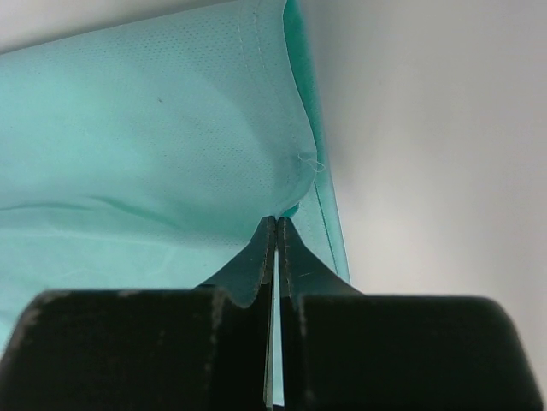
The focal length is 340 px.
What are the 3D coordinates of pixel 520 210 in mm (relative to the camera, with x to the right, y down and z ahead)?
(110, 1, 150)

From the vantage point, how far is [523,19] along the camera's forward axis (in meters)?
0.11

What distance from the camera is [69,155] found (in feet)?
0.68

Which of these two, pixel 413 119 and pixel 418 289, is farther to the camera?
pixel 418 289

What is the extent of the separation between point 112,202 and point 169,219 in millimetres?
42

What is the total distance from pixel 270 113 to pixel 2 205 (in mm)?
226

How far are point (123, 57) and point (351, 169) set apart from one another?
124 millimetres

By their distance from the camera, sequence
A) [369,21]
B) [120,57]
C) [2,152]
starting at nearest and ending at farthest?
[369,21] < [120,57] < [2,152]

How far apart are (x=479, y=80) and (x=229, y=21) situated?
0.338ft

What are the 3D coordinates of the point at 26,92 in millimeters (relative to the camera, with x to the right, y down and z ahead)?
(-142, -66, 188)

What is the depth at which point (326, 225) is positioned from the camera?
0.18 metres

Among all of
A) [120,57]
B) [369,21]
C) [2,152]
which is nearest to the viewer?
[369,21]

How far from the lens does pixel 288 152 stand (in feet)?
0.58

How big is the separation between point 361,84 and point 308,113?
1.34 inches

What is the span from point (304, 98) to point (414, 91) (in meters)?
0.05

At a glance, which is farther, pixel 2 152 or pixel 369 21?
pixel 2 152

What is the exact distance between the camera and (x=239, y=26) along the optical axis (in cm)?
14.3

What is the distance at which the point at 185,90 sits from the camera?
0.569 feet

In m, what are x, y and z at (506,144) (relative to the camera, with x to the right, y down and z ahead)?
(0.094, -0.026, 0.135)

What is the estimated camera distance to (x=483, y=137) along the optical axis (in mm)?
136

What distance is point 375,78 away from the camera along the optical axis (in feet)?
0.44

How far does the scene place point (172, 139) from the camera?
18.8 centimetres

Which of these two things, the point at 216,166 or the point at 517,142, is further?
the point at 216,166
